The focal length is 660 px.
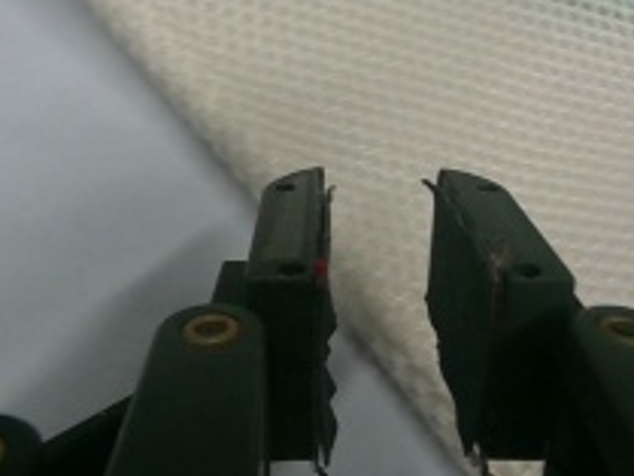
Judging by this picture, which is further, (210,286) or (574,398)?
(210,286)

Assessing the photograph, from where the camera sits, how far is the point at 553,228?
0.138 metres

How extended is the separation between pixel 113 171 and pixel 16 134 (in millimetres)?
21

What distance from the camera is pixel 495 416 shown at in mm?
77

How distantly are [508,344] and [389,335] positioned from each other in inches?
1.98

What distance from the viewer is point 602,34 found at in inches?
6.19

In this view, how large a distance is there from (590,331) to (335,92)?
87 millimetres

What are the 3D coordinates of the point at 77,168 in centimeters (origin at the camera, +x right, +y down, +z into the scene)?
(-4.8, -1.4, 13.0)

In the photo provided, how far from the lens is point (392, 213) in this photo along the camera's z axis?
0.437ft

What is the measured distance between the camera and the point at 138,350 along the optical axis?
12.0cm

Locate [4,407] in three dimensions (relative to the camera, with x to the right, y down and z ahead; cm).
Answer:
(-5.3, 2.9, 11.3)

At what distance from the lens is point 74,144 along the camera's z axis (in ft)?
0.432

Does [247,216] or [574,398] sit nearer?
[574,398]

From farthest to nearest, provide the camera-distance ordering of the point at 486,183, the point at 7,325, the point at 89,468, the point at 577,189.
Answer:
the point at 577,189, the point at 7,325, the point at 486,183, the point at 89,468

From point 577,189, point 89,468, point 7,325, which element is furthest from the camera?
point 577,189

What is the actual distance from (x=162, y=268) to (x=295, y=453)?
0.055 m

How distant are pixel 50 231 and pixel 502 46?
107mm

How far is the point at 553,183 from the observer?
14.2 centimetres

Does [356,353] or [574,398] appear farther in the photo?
[356,353]

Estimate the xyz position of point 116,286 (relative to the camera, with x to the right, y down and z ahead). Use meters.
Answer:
(-0.037, 0.009, 0.123)

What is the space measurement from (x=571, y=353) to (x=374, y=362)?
60 mm

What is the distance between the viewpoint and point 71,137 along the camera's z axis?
0.433ft

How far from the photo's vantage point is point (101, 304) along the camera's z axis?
0.398 feet
